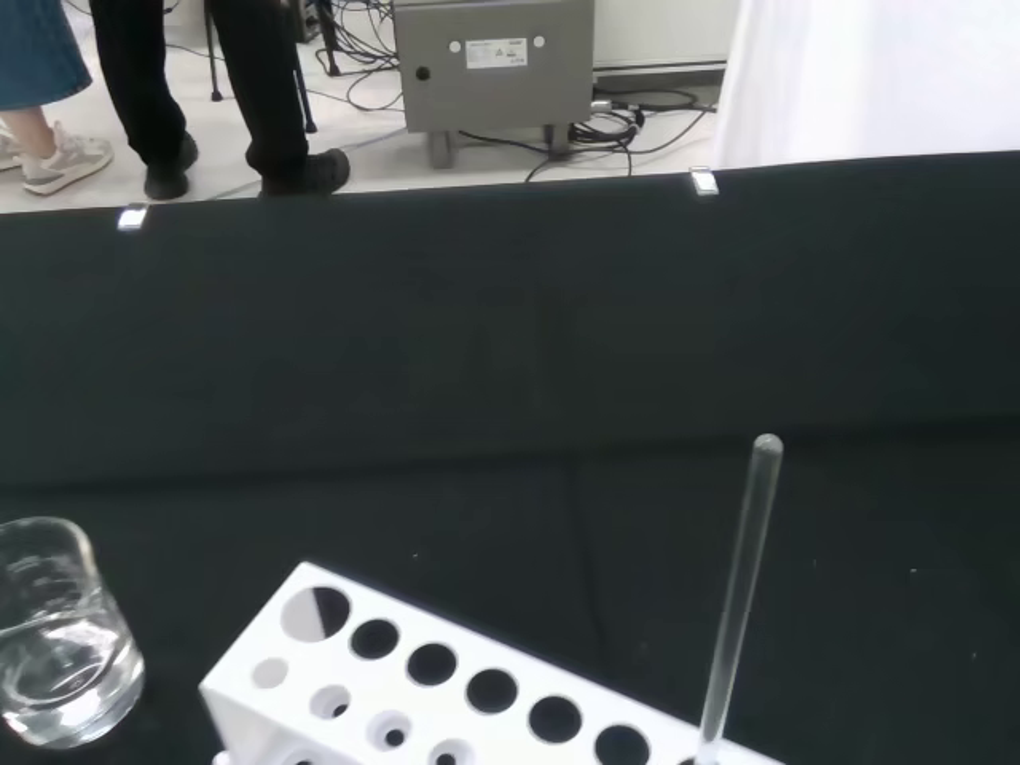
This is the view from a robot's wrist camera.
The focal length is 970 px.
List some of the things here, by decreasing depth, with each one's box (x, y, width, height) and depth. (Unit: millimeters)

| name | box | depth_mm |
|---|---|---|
| black cable | [569, 110, 76, 38] | 2633 |
| white shoe | [22, 123, 91, 73] | 2451 |
| white shoe | [0, 134, 22, 37] | 2429 |
| black shoe | [143, 132, 56, 69] | 2382 |
| black shoe | [261, 148, 90, 48] | 2338 |
| gray metal box | [394, 0, 200, 132] | 2299 |
| glass beaker | [0, 518, 145, 231] | 456 |
| white test tube rack | [201, 563, 577, 202] | 410 |

